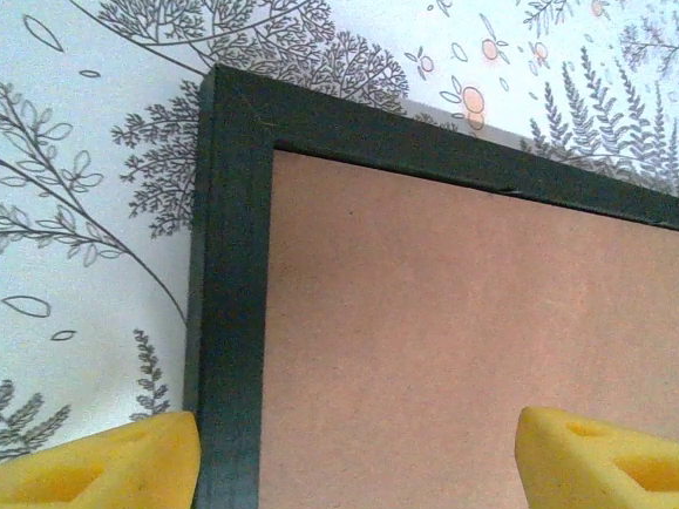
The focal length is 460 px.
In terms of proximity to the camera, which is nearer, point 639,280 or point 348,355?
point 348,355

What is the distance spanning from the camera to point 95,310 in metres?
0.104

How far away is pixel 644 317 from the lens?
8.47 inches

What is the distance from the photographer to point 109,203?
10.6 centimetres

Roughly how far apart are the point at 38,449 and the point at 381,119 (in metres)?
0.116

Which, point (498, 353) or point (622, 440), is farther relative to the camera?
point (498, 353)

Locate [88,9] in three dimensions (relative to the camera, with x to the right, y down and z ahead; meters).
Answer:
(-0.057, -0.056, 0.106)

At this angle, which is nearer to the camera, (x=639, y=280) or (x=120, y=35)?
(x=120, y=35)

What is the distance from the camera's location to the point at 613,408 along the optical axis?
7.89 inches

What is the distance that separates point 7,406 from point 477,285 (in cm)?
13.4

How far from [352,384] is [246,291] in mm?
44

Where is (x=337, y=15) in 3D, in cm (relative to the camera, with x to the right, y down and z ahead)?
(-0.1, -7.3, 14.1)

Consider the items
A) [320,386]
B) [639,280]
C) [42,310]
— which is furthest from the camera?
[639,280]

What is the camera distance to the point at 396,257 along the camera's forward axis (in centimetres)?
14.0

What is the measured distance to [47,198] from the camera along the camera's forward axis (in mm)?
100

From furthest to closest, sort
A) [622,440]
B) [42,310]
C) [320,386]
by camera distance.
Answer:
1. [320,386]
2. [42,310]
3. [622,440]

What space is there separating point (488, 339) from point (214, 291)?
0.329 ft

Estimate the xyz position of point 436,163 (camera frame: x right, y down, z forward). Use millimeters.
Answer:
(30, -28, 141)

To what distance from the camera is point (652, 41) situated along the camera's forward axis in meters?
0.249

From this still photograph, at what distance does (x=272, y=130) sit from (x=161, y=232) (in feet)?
0.121

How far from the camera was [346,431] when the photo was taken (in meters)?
0.129

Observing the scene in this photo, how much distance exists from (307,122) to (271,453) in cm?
8.6

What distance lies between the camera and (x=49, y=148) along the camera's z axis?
10.1 centimetres
